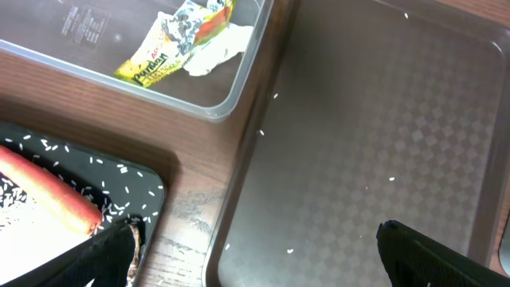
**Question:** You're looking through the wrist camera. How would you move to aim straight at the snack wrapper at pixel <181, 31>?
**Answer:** Left 75mm and up 60mm.

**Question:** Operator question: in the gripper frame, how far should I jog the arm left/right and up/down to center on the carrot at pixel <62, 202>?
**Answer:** Left 185mm and down 85mm.

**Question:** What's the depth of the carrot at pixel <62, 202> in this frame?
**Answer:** 244mm.

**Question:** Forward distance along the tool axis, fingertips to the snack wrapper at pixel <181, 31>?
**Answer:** 209mm.

